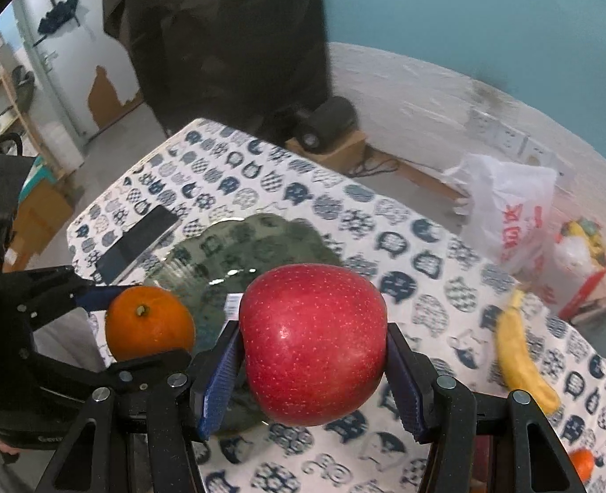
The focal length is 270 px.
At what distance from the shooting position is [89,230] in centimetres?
42.0

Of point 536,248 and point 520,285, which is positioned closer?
point 520,285

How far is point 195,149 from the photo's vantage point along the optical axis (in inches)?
19.73

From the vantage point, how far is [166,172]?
1.576 feet

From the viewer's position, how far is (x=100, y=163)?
4.782 feet

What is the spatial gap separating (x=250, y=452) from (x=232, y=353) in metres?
0.172

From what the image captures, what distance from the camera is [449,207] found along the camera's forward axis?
2.594ft

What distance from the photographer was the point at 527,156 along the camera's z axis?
50.6 centimetres

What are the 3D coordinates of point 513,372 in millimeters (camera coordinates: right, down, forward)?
(202, 119, 184)

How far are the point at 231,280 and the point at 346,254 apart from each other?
14.2 cm

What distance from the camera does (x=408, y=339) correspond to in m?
0.236

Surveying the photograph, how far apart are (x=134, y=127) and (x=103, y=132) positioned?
0.472m

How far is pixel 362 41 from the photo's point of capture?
651mm

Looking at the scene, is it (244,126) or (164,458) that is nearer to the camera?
(164,458)

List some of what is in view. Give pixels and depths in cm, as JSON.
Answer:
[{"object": "white plastic bag", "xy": [508, 212], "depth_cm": 50.4}, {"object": "banana", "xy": [521, 358], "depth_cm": 18.3}, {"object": "orange", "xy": [149, 323], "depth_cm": 14.0}, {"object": "big red apple", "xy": [313, 345], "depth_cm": 8.8}]

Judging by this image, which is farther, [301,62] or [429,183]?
[429,183]

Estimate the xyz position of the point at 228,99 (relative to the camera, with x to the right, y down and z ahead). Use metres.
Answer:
(-0.205, -0.400, 0.650)

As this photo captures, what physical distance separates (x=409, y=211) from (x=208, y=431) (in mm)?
316
